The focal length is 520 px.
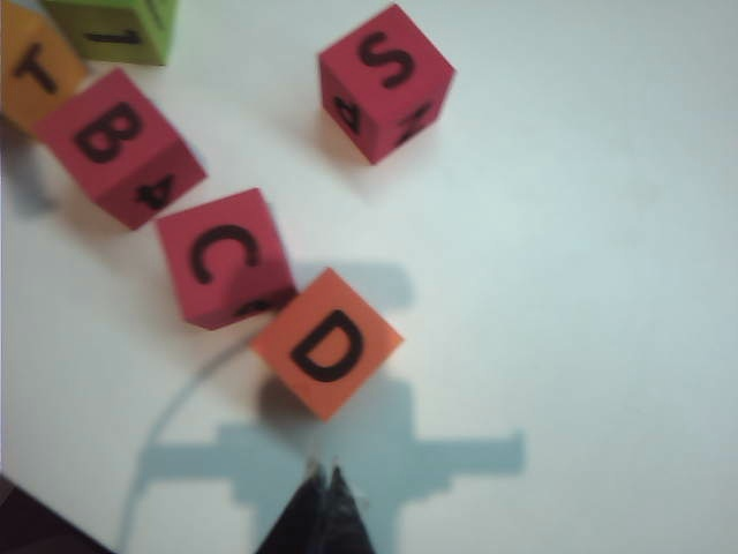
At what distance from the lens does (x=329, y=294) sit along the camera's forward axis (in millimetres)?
240

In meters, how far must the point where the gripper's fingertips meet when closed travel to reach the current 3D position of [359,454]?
0.19

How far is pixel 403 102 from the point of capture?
26.2 centimetres

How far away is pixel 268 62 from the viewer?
1.040 ft

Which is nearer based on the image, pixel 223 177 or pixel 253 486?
pixel 253 486

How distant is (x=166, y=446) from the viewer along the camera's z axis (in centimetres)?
27.2

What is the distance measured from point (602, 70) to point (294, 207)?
20.9 centimetres

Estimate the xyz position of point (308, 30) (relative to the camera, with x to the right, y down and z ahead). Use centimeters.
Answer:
(-4.1, -15.0, 32.3)

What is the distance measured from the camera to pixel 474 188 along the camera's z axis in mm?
308

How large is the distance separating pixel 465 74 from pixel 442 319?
0.15 meters

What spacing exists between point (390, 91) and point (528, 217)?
4.32 inches

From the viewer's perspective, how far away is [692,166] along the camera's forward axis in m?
0.32

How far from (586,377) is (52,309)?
11.47 inches

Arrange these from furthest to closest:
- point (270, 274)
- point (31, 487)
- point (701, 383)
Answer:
point (701, 383) > point (31, 487) > point (270, 274)

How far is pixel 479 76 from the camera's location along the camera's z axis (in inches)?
12.70

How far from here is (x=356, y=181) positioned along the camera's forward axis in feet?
1.00

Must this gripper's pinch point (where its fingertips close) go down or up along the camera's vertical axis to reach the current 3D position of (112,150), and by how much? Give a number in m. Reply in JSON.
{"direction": "up", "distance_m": 0.096}

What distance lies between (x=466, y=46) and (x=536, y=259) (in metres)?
0.14

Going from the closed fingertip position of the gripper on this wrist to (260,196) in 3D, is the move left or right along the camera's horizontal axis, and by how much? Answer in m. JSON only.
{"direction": "left", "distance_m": 0.046}

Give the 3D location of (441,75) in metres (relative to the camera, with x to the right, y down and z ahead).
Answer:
(0.033, -0.101, 0.265)

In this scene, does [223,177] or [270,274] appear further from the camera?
[223,177]

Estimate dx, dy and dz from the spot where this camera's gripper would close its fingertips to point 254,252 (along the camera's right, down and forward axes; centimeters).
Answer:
(-4.7, -4.8, 14.7)

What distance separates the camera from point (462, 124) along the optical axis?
1.036 ft

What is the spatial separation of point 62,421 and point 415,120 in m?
0.24

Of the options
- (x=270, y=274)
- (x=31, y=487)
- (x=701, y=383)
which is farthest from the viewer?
(x=701, y=383)

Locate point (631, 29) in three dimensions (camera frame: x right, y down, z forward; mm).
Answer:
(163, -156, 335)

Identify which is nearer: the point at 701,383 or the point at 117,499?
the point at 117,499
